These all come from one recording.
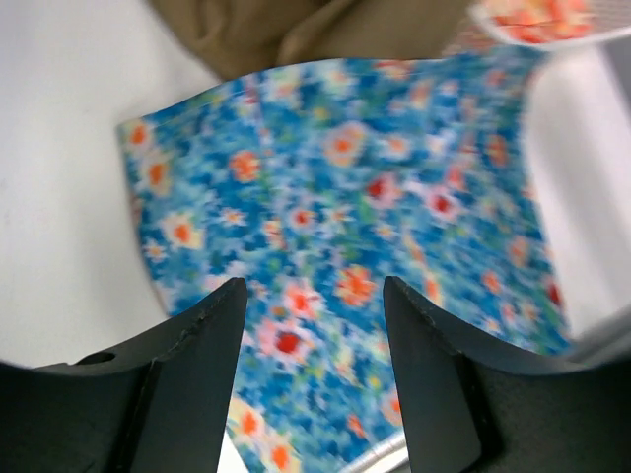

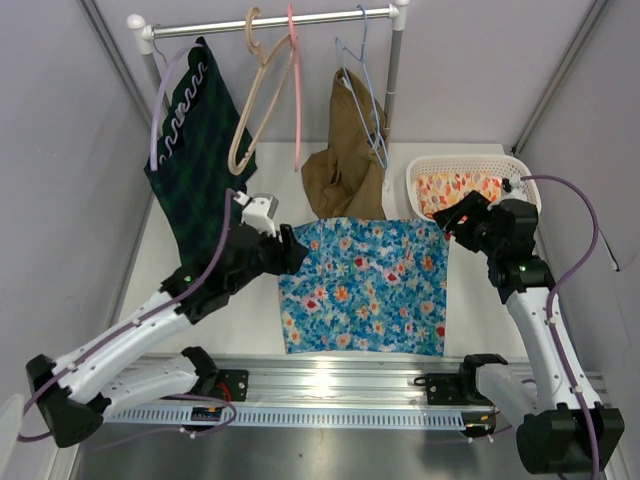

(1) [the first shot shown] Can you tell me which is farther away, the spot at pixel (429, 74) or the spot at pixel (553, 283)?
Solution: spot at pixel (553, 283)
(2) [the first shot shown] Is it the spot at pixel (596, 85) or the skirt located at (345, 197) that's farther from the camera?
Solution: spot at pixel (596, 85)
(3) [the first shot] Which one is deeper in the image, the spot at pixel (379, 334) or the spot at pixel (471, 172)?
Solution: spot at pixel (471, 172)
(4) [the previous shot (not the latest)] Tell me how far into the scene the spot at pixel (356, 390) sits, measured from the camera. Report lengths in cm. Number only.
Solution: 35.8
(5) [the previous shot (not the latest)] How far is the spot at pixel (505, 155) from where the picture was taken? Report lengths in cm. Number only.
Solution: 46.5
